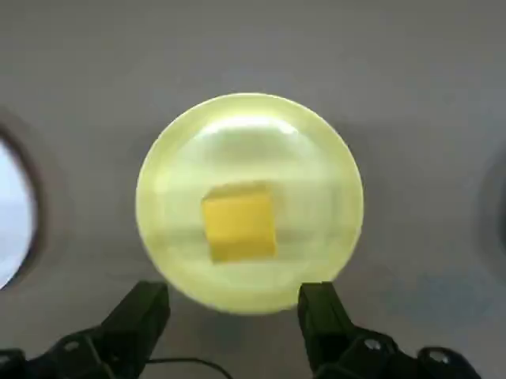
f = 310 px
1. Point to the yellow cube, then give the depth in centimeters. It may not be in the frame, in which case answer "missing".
239,222, 22.1 centimetres
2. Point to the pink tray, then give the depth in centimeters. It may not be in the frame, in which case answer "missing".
missing
